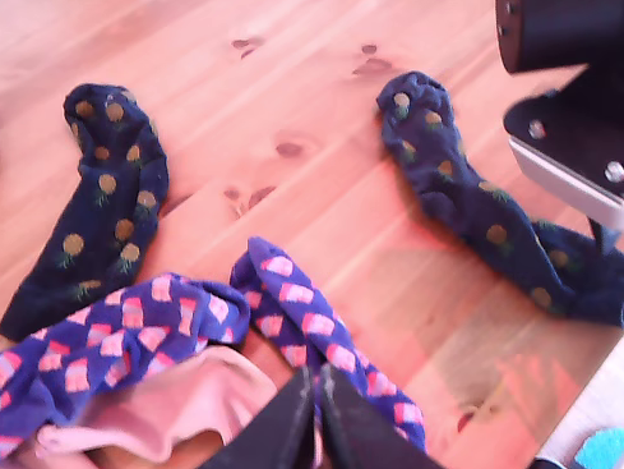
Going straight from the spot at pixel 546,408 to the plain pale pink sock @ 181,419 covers 23.8 centimeters.
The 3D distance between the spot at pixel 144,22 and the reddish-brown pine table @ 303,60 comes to 17.8 centimeters.
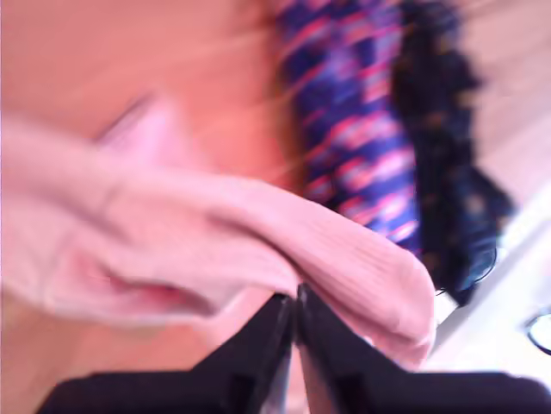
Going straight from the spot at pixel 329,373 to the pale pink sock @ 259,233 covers 8.3 centimeters.
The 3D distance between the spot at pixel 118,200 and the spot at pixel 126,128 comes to 5.0 centimeters.
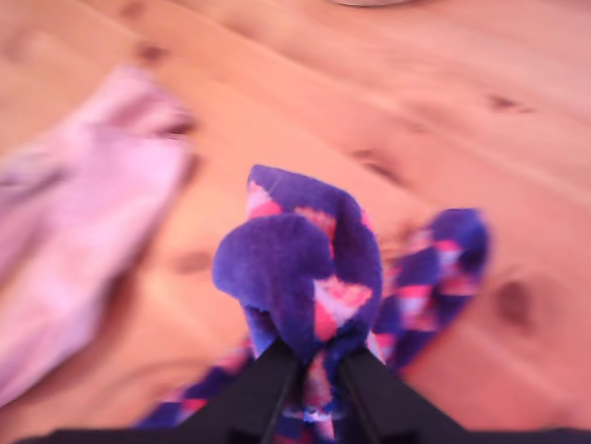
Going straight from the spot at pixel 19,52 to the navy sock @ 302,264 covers 49.6 centimeters.
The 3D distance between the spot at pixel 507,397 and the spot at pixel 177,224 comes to 22.2 centimeters.
